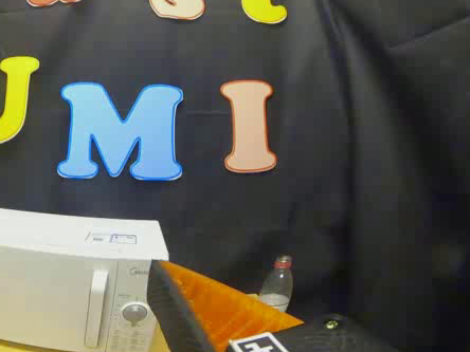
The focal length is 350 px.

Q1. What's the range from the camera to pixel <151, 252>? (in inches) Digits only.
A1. 20.1

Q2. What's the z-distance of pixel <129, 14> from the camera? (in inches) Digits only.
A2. 35.9

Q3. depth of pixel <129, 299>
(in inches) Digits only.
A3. 18.4

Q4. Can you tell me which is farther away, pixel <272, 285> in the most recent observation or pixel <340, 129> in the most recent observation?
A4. pixel <340, 129> in the most recent observation

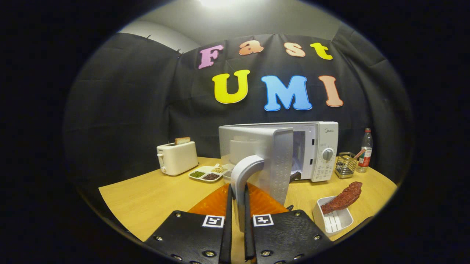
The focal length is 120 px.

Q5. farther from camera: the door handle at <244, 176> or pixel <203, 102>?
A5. pixel <203, 102>

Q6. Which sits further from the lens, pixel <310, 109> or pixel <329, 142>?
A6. pixel <310, 109>

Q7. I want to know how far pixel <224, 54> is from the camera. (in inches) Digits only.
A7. 33.6

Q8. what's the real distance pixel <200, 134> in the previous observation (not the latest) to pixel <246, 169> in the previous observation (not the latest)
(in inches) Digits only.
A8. 6.8

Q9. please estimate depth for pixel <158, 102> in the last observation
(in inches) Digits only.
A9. 34.2

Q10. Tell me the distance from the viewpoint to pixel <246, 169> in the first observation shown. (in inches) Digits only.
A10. 38.7

